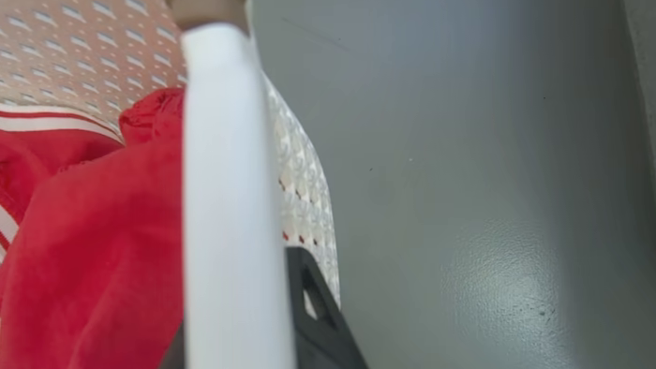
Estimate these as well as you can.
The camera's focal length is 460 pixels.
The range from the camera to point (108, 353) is 109 millimeters.
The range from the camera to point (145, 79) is 178 millimeters.
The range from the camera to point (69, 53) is 164 millimeters.
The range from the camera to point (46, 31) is 156 millimeters.
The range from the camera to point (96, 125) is 185 millimeters.
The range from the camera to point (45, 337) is 128 millimeters.
